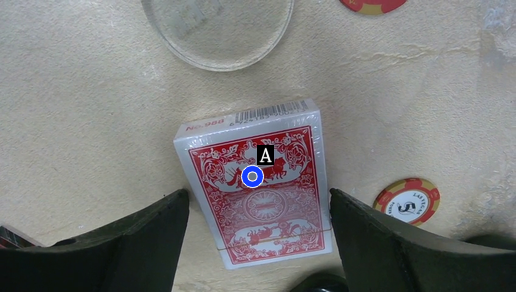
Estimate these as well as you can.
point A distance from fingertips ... 2.7 centimeters
